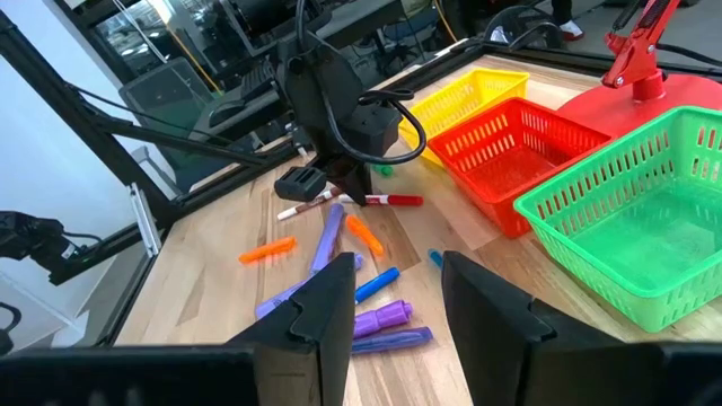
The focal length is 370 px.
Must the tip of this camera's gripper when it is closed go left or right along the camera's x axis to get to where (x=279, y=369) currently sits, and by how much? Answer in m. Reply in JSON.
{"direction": "left", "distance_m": 0.021}

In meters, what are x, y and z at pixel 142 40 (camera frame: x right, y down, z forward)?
(-1.948, -1.398, 3.101)

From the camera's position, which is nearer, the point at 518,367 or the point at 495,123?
the point at 518,367

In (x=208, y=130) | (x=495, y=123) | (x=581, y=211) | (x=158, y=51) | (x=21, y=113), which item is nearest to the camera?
(x=581, y=211)

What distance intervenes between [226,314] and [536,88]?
51.3cm

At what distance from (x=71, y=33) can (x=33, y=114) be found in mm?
1043

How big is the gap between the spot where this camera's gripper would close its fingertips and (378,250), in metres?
0.274

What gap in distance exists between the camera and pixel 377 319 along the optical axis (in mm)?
298

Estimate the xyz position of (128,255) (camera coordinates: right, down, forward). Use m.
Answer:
(-0.520, 0.115, 0.779)

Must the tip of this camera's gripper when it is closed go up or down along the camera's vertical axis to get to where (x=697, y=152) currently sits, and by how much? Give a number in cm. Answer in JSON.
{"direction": "up", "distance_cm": 5.5}

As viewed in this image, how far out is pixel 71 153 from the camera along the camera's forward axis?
2377 mm

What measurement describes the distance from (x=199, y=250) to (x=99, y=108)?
1.073 feet

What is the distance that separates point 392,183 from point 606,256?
0.274 metres

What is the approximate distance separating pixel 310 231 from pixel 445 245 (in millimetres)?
200

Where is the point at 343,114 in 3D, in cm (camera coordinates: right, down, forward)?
(-2.2, -7.8, 32.4)

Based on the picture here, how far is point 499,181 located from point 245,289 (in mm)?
321

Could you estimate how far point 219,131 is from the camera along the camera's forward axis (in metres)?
1.024

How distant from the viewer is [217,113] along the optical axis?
1.072 metres

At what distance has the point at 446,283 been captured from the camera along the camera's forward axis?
9.7cm

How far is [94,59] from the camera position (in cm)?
291.6

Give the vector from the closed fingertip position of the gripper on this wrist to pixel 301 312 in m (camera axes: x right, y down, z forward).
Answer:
(-0.023, 0.002, -0.041)

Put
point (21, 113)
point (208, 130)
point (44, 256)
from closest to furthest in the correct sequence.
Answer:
1. point (44, 256)
2. point (208, 130)
3. point (21, 113)

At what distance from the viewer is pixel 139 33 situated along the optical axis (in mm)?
3070

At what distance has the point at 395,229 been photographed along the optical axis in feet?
1.330

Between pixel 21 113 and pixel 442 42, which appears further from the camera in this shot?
pixel 442 42

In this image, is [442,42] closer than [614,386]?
No

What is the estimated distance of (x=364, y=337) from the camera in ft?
0.984
